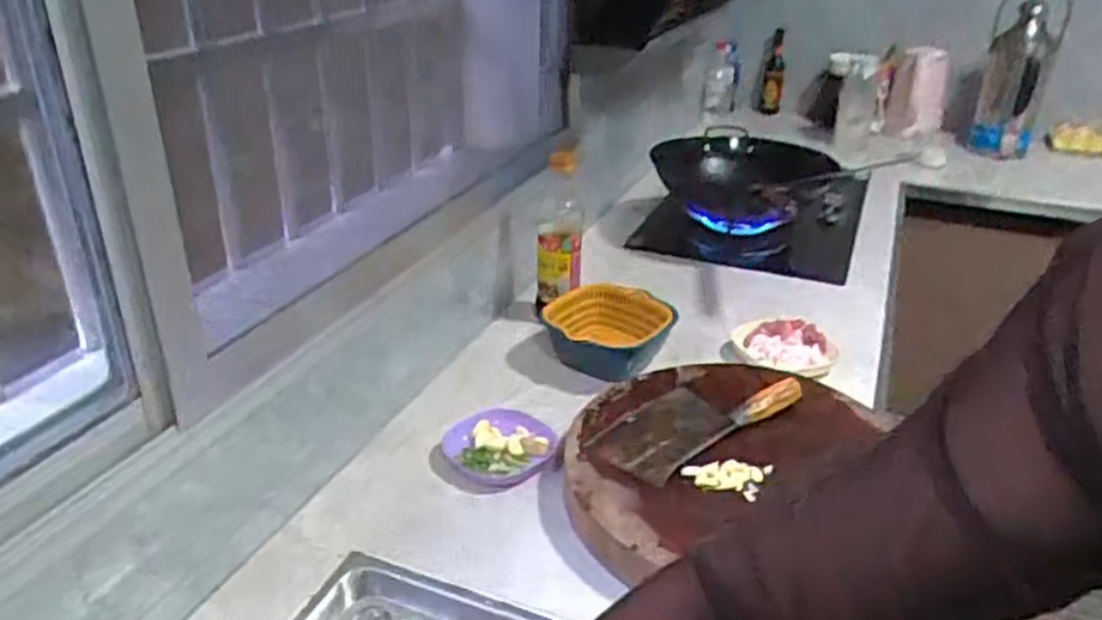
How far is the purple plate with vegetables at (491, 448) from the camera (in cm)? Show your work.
Opposite edges: (440, 443), (557, 443)
Actual size ≈ 14.2 cm
Size in pixels = 557 − 440 = 117 px
Focal length ≈ 820 px
Depth = focal length × actual size / size in pixels = 820 × 14.2 / 117 = 99.5 cm
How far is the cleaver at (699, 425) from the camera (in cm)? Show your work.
Opposite edges: (632, 475), (792, 377)
Actual size ≈ 22.0 cm
Size in pixels = √((792 − 632)² + (475 − 377)²) = 188 px
Depth = focal length × actual size / size in pixels = 820 × 22.0 / 188 = 96.0 cm
